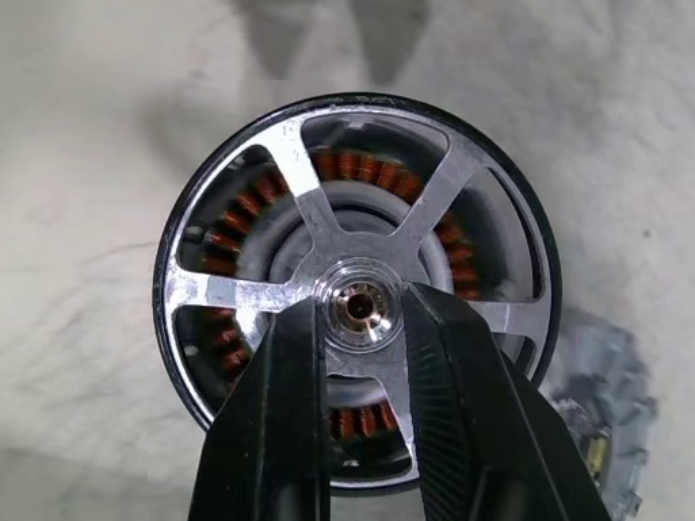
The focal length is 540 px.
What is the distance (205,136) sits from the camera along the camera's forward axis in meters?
0.161

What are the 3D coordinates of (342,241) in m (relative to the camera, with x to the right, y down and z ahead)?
(-0.001, -0.004, 0.108)

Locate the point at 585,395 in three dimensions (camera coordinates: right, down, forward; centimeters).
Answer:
(7.8, 4.5, 17.8)

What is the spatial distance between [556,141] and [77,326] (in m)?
0.165

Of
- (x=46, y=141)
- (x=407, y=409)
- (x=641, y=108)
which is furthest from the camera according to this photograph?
(x=641, y=108)

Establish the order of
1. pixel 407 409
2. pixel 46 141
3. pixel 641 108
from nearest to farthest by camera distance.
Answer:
pixel 407 409 → pixel 46 141 → pixel 641 108

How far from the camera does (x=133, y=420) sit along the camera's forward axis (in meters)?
0.142

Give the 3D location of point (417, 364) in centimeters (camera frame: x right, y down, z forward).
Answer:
(1.1, 1.7, 8.6)

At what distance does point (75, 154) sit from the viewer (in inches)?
5.87

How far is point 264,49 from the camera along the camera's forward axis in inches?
6.76

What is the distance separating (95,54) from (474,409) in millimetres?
152

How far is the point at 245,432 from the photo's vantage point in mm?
64

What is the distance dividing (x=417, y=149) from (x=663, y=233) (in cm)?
12.2

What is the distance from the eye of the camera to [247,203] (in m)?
0.116

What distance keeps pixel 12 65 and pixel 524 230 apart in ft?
0.491

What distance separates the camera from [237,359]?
0.121m

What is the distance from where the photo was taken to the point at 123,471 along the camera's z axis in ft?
0.459

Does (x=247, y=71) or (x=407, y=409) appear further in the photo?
(x=247, y=71)

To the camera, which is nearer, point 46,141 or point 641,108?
point 46,141

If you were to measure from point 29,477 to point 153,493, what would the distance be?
33 millimetres

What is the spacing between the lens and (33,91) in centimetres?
15.0

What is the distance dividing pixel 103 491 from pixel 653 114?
0.220m
